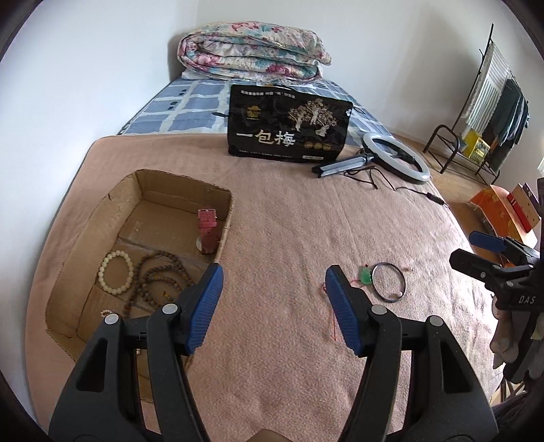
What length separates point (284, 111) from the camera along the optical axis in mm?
358

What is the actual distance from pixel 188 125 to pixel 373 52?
155.6cm

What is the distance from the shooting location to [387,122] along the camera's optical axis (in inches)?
63.78

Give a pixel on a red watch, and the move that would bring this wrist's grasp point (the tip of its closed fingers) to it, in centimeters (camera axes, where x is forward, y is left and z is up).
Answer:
(208,231), offset (9.5, 7.1, 1.5)

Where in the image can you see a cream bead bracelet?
(115, 272)

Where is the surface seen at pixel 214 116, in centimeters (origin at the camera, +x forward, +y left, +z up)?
(54.2, 16.7, 28.0)

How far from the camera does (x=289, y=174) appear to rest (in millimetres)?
410

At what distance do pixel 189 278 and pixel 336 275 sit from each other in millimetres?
196

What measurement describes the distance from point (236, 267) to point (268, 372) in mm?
140

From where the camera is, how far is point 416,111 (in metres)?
1.499

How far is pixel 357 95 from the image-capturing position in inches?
56.11

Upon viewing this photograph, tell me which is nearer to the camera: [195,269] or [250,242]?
[195,269]

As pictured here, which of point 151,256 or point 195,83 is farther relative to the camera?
point 195,83

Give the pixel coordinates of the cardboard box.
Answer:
(85, 258)

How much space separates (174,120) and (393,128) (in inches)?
76.39

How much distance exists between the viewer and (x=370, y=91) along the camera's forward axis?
1389 mm

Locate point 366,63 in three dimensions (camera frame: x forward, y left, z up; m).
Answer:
(1.195, -0.727, 1.174)

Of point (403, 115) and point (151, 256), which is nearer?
point (151, 256)

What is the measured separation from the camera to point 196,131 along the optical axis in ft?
1.546

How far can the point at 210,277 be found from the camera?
106 mm
